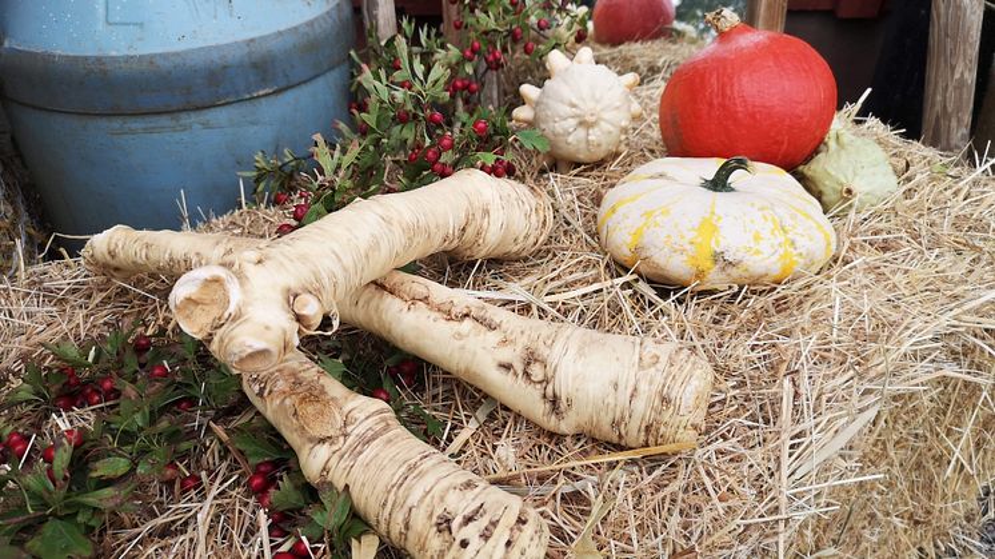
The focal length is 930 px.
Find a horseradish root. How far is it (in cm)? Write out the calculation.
Position in the image: (492, 347)
Edge pixels: (92, 251), (700, 411)
Span in the image = sqrt((700 - 92)^2 + (411 - 251)^2) = 629 px
Actual span ≈ 36.9 cm
Depth = focal length * actual span / span in the image = 930 * 36.9 / 629 = 54.6 cm
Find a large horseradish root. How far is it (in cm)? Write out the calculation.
Position in the image: (334, 262)
Edge pixels: (174, 306), (546, 202)
Span in the image = sqrt((546 - 174)^2 + (306 - 202)^2) = 386 px
Actual span ≈ 21.6 cm
Depth = focal length * actual span / span in the image = 930 * 21.6 / 386 = 52.0 cm
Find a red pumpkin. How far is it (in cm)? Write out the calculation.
Position in the image: (748, 98)
Edge pixels: (660, 106), (835, 90)
Span in the image = sqrt((835 - 660)^2 + (106 - 90)^2) = 176 px
Actual span ≈ 13.7 cm
Depth = focal length * actual span / span in the image = 930 * 13.7 / 176 = 72.4 cm
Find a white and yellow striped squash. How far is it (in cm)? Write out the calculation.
Position in the image: (715, 224)
Edge pixels: (598, 214), (835, 235)
Span in the image = sqrt((835 - 598)^2 + (235 - 214)^2) = 238 px
Actual span ≈ 16.0 cm
Depth = focal length * actual span / span in the image = 930 * 16.0 / 238 = 62.5 cm
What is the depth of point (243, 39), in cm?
84.4
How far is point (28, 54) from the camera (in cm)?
82.6
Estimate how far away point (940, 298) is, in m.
0.630
